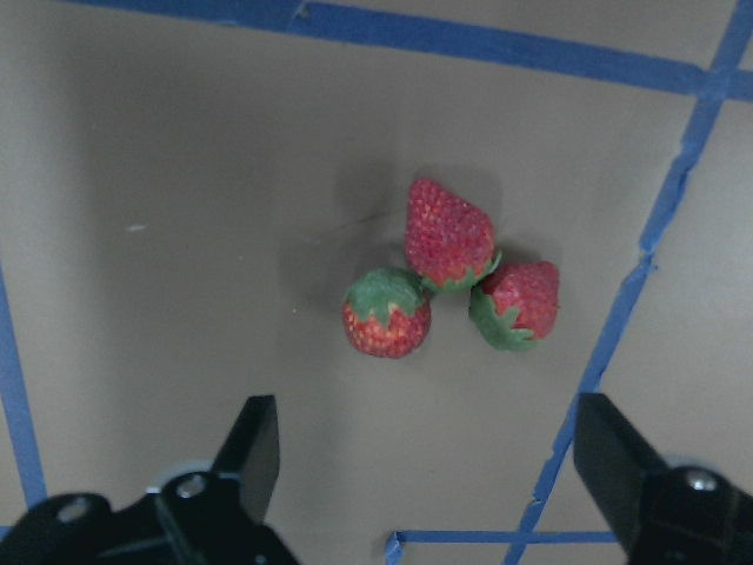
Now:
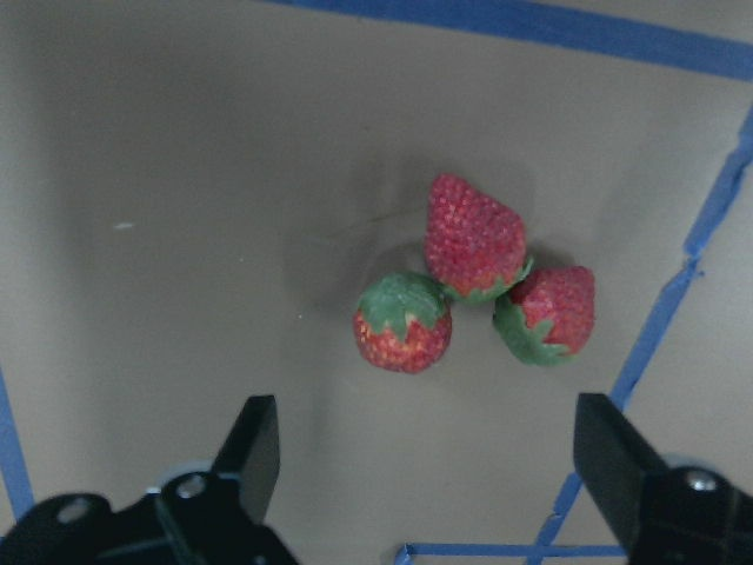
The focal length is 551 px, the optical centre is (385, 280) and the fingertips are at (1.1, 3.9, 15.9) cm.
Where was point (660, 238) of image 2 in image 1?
[617, 235]
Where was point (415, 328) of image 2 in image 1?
[397, 316]
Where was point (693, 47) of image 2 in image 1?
[635, 66]
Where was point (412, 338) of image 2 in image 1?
[395, 325]
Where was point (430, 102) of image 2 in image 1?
[407, 117]
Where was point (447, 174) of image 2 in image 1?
[423, 179]
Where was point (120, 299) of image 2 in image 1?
[131, 296]
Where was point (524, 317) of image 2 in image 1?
[494, 305]
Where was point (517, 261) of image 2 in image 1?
[485, 254]
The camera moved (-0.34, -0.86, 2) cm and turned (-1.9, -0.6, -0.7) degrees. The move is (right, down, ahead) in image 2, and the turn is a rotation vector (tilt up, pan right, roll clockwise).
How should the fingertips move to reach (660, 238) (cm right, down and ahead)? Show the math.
Match in image 1: (617, 235)
Lens distortion: small
Without the rotation = (617, 235) rotated by (1.9, 0.6, 0.7) degrees = (625, 219)
Disparity in x = 625 - 660 = -35 px
Pixels from centre = 625 - 385 = 240 px
Depth = (focal length * move right - pixels from centre * move ahead) / disparity = (551 * (-0.34) - 240 * 2) / (-35) = (-187.34 - 480) / (-35) = -667.34 / (-35) = 19.1 cm
Right of the camera = (x - centre x) * depth / focal length = (660 - 385) * 19.1 / 551 = 9.5 cm
Down from the camera = (y - centre y) * depth / focal length = (238 - 280) * 19.1 / 551 = -1.5 cm
Offset = (right, down, depth) - fingertips = (9.5, -1.5, 19.1) - (1.1, 3.9, 15.9) = (8.4, -5.4, 3.2) cm
If I closed now, would that point be between the fingertips? no
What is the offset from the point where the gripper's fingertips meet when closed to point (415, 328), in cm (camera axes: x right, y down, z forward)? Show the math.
Match in image 1: (397, 316)
Lens distortion: small
Without the rotation = (397, 316) rotated by (1.9, 0.6, 0.7) degrees = (402, 298)
Disparity in y = 298 - 328 = -30 px
Pixels from centre = 298 - 280 = 18 px
Depth = (focal length * move down - pixels from centre * move ahead) / disparity = (551 * (-0.86) - 18 * 2) / (-30) = (-473.86 - 36) / (-30) = -509.86 / (-30) = 17.0 cm
Right of the camera = (x - centre x) * depth / focal length = (415 - 385) * 17.0 / 551 = 0.9 cm
Down from the camera = (y - centre y) * depth / focal length = (328 - 280) * 17.0 / 551 = 1.5 cm
Offset = (right, down, depth) - fingertips = (0.9, 1.5, 17.0) - (1.1, 3.9, 15.9) = (-0.2, -2.4, 1.1) cm
If I closed now, would that point be between the fingertips? no
